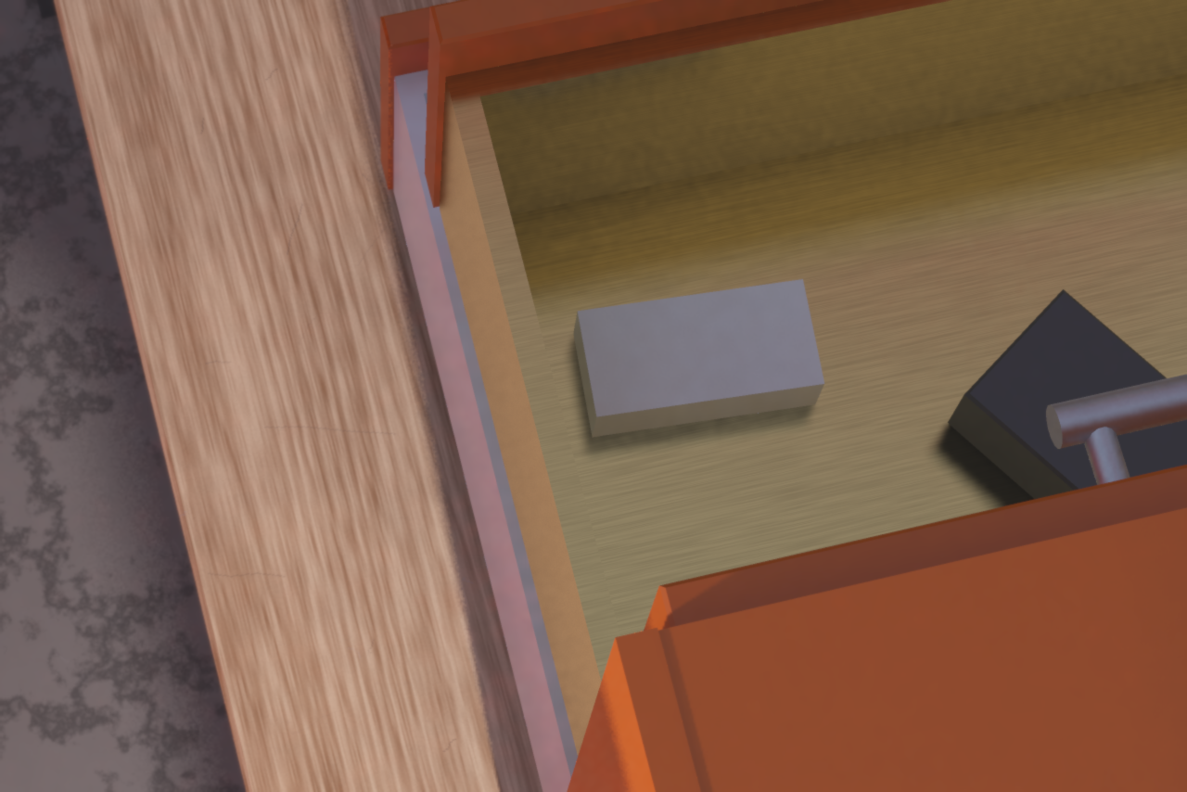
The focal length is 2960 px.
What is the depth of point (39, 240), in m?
2.009
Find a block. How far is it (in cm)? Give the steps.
Position in the image: (697, 357)
Edge pixels: (581, 374), (815, 340)
Size in the image = √((815 − 581)² + (374 − 340)²) = 236 px
True size ≈ 7.2 cm
Depth = focal length × true size ÷ size in the image = 2960 × 7.2 ÷ 236 = 90.3 cm
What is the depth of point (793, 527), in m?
0.900
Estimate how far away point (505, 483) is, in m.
0.936
